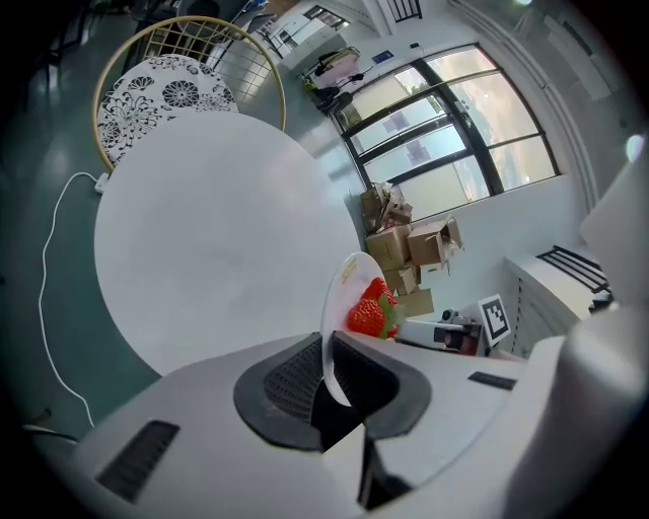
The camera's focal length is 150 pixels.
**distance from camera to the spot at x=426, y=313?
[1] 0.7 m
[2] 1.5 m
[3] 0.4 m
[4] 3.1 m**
4

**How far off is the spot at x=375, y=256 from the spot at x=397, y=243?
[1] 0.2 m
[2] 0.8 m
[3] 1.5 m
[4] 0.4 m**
4

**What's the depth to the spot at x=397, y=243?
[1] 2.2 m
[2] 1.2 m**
1

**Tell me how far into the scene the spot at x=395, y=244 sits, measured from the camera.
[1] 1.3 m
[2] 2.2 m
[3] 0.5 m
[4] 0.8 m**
2

